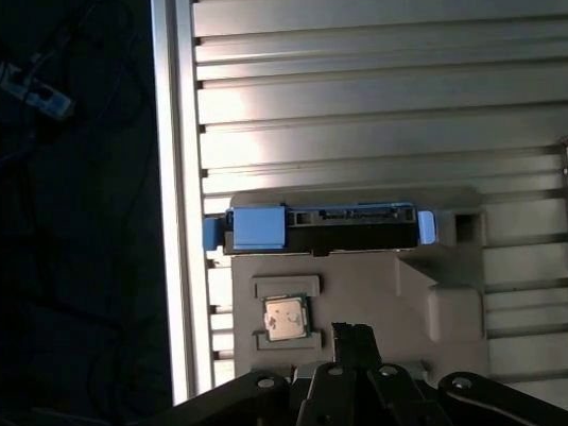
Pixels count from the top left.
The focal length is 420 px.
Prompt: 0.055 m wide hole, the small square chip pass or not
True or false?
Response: True

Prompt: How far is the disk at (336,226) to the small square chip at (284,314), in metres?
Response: Approx. 0.162 m

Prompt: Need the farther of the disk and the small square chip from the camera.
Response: The small square chip

